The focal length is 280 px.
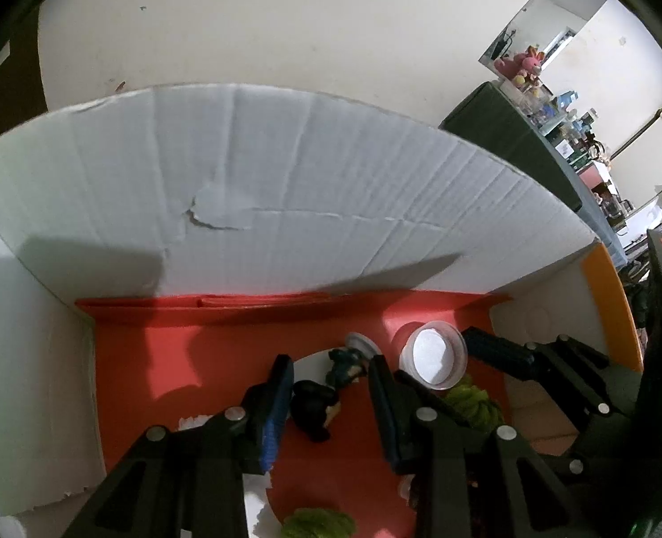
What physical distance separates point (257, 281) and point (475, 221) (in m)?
0.085

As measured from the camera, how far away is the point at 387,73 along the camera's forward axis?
32.71 inches

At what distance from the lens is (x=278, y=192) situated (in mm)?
67

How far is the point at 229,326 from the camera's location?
122mm

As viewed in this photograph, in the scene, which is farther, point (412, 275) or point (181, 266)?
point (412, 275)

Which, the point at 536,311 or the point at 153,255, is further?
the point at 536,311

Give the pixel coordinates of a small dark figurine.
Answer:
[326,394]

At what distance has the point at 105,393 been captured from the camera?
0.086m

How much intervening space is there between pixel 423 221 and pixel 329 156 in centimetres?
4.3

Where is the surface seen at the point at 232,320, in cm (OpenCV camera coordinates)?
(-4.6, 2.3, 11.8)

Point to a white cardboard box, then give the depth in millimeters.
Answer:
[286, 185], 65 millimeters

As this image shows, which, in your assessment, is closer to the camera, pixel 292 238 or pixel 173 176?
pixel 173 176

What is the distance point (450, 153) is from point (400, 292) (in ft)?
0.269

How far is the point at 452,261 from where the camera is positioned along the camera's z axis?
115mm

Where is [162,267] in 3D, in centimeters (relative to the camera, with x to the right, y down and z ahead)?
(-5.7, -0.2, 8.0)

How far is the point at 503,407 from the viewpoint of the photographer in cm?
15.2

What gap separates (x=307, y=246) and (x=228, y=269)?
2.9 centimetres

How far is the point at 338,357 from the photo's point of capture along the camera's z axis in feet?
0.409

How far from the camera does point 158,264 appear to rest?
0.078 metres
